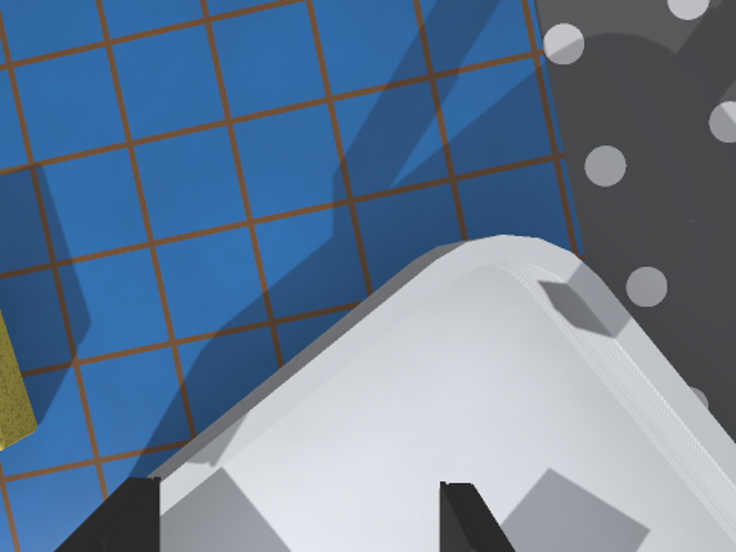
Give an estimate of the distance between the spot at pixel <367, 2> and the spot at pixel <732, 506>.
(A) 0.206 meters
(B) 0.515 meters
(C) 0.326 meters
A
What is the true 3D distance from the spot at pixel <316, 439> to the spot at pixel <709, 420>?
(A) 0.196 meters
(B) 0.122 meters
B
Estimate how far from the lens the spot at pixel <709, 420> is.
(A) 0.085 meters
(B) 0.046 meters
(C) 0.025 meters
(D) 0.159 meters
D
Tell me if the spot at pixel <732, 506> is beyond 0.3 meters from the camera.
(A) No
(B) Yes
A
Find the depth of the spot at pixel <316, 439>.
(A) 0.140 meters
(B) 0.279 meters
(C) 0.099 meters
(D) 0.198 meters
D
How far away from the viewer does the spot at pixel <318, 77> sit?
(A) 0.117 meters
(B) 0.197 meters
B
I'd like the distance from the camera to the spot at pixel <620, 170>.
(A) 0.458 meters
(B) 0.685 meters
(C) 0.205 meters
(D) 0.306 meters
C
What is the depth value of the spot at pixel <367, 2>?
(A) 0.829 meters
(B) 0.513 meters
(C) 0.197 meters
(D) 0.318 meters
C
